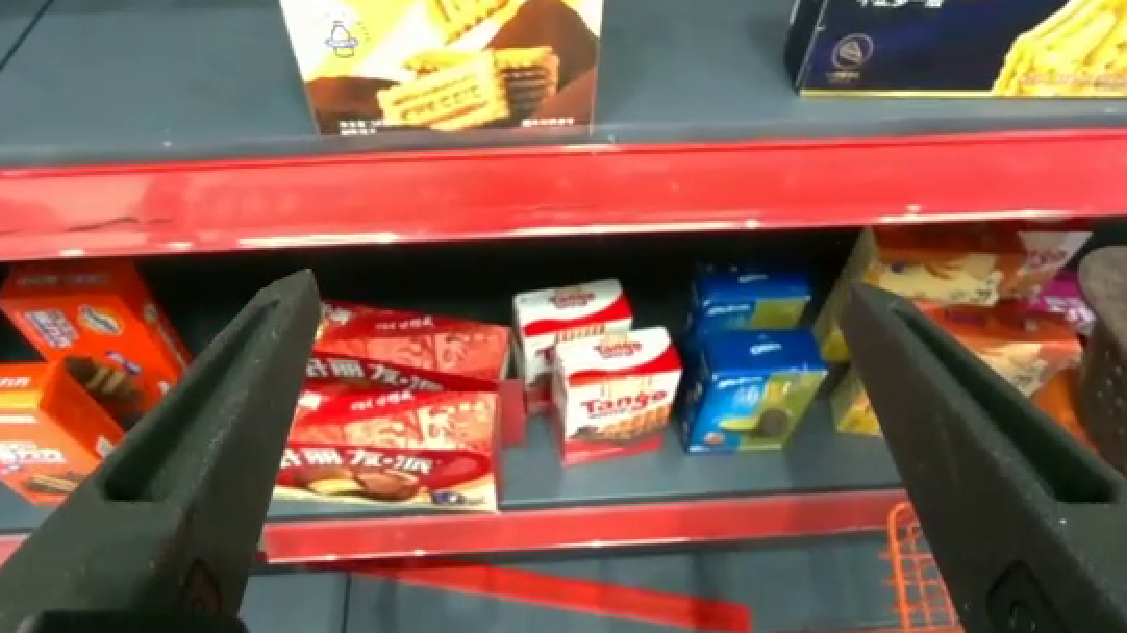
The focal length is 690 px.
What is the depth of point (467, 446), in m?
0.519
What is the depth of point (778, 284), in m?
0.598
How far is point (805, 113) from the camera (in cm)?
29.8
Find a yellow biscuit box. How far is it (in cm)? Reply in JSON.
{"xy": [444, 30], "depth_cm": 24.1}
